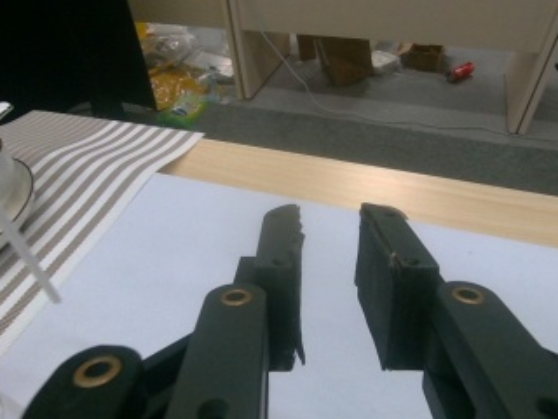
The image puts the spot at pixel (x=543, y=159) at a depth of 4.5 ft.
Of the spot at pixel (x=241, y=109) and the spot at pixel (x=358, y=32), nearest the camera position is the spot at pixel (x=358, y=32).
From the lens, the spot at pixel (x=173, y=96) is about 6.0 ft away.
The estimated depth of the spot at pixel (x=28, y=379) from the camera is 0.9 ft.
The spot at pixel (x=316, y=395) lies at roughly 0.8 ft from the camera.
